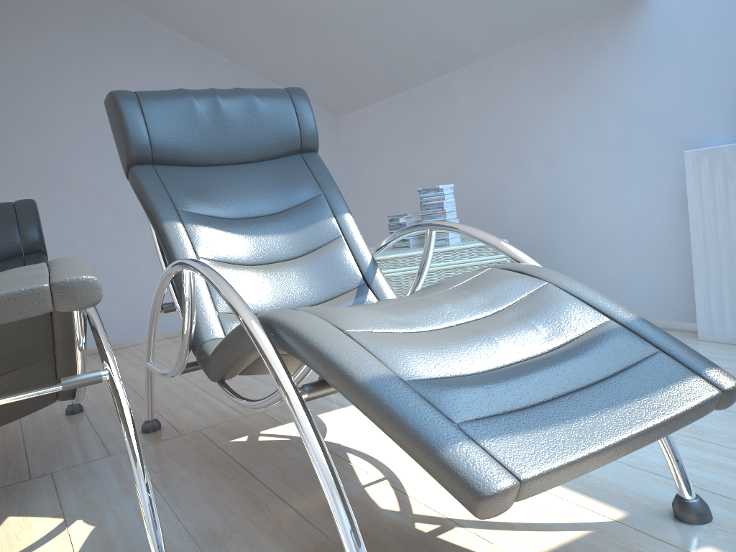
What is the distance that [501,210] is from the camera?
379cm

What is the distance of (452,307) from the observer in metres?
1.36

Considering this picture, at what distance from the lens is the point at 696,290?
2.67 meters

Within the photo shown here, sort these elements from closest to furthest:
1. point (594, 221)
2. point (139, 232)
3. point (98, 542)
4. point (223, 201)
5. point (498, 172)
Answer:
1. point (98, 542)
2. point (223, 201)
3. point (594, 221)
4. point (498, 172)
5. point (139, 232)

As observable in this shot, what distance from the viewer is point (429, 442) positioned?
912 mm

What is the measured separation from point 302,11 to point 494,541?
3.29m

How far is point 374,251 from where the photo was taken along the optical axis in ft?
7.44

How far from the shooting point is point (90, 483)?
1991mm

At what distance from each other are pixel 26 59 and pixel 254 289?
3.12m

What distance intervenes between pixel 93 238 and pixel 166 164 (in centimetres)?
241

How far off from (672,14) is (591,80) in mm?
477

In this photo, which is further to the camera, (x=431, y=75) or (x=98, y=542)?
(x=431, y=75)

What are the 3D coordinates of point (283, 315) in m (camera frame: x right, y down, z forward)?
(-0.17, 0.08, 1.26)

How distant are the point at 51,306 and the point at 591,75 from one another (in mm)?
2837

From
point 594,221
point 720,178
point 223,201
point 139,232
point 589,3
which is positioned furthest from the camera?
point 139,232

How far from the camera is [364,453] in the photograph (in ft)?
6.38

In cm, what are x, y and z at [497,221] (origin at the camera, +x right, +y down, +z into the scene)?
(78, -33, 383)

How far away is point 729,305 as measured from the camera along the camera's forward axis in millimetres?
2569

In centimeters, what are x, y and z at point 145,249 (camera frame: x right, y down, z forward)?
(-157, -19, 448)

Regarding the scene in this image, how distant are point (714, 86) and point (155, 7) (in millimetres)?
3453

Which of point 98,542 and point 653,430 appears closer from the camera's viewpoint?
point 653,430

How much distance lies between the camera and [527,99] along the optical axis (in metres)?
3.47

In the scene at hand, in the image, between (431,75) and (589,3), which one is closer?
(589,3)
